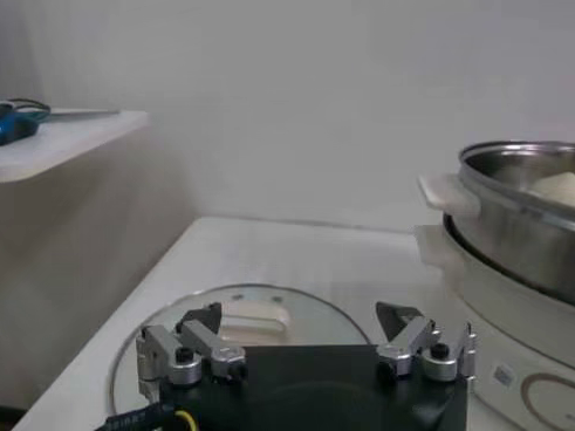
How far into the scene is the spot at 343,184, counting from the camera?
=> ~721 millimetres.
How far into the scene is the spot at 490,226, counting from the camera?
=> ~335 millimetres.
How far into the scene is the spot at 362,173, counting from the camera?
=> ~709 millimetres.
